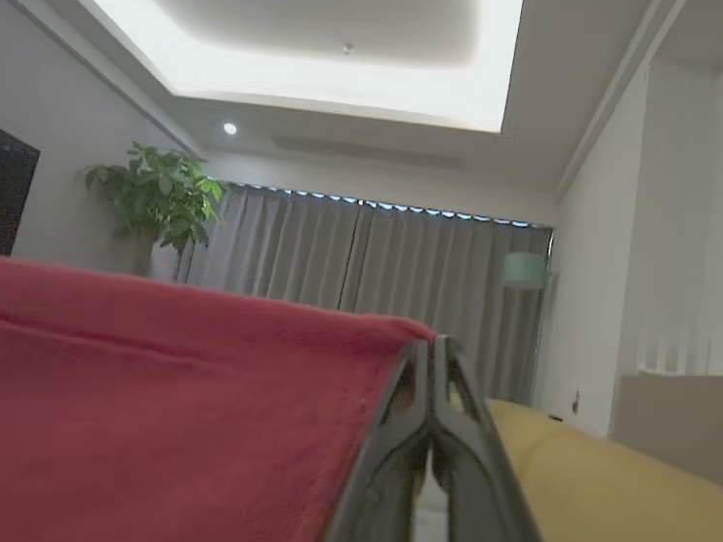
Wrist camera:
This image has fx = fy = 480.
[request] So how far away from us is the yellow cushion at [681, 509] in this picture?
[reply] 0.55 m
[request] I want to know how far the point at [587, 172] is from the camera.
[reply] 2.71 m
[request] Now determine: the point at [564, 135] or the point at [403, 293], which is farther from the camera?
[reply] the point at [403, 293]
[request] Say the depth of the point at [653, 208].
[reply] 1.69 m
[request] Find the distance between the point at [666, 36] and the camera.
[reply] 1.69 m
[request] Estimate depth: the point at [533, 362].
[reply] 3.44 m
